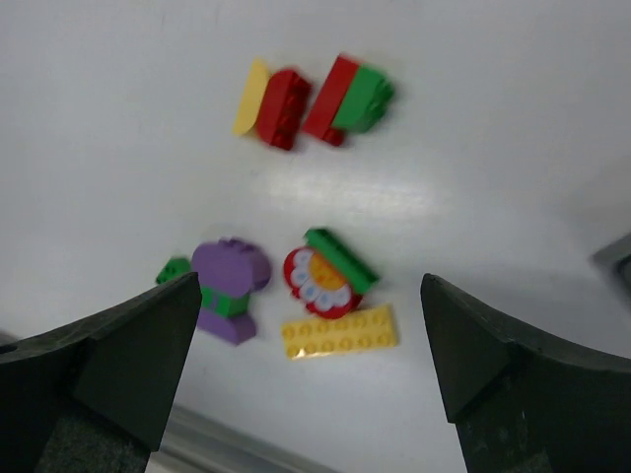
An instruction says 'move ___ from the small green brick at (371,91) to reach the purple rounded brick at (231,266)' in the camera's view. Which word would make it wrong, left or right?
right

To carry the purple rounded brick at (231,266) over to the small green brick at (371,91), should the arm head toward the right side of the frame?
yes

